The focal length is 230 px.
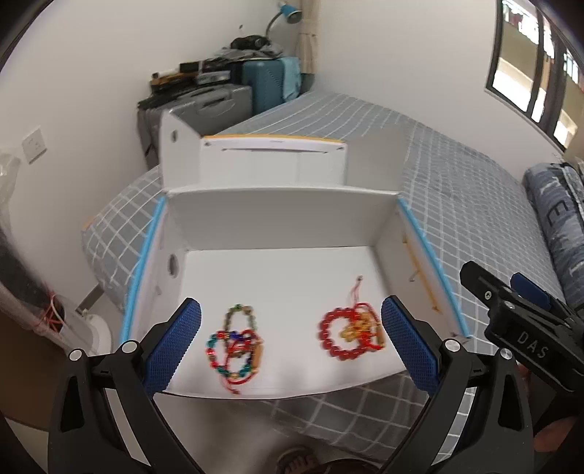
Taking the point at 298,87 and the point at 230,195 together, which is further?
the point at 298,87

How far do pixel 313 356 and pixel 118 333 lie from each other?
3.041 ft

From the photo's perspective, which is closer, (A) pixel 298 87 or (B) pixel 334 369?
(B) pixel 334 369

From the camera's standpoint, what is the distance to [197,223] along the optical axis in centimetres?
30.3

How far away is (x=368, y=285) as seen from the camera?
0.34 metres

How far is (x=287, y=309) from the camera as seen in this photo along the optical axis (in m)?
0.30

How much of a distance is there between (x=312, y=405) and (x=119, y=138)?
991 millimetres

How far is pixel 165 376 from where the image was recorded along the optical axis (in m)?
0.07

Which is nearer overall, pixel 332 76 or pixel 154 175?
pixel 154 175

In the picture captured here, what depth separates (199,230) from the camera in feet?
1.03

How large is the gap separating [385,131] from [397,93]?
947 mm

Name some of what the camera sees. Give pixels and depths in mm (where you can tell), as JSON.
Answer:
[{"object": "open white box", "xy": [277, 225], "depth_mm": 329}, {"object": "multicoloured bead bracelet", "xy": [233, 346]}]

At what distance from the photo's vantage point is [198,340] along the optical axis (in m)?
0.26

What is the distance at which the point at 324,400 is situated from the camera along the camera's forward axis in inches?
8.82

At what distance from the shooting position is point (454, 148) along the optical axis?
33.77 inches

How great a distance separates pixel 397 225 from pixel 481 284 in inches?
8.29

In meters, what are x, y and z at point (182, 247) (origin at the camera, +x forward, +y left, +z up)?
(0.324, 0.169, -0.012)

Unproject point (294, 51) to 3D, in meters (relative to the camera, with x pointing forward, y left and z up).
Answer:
(0.920, -0.019, 1.044)
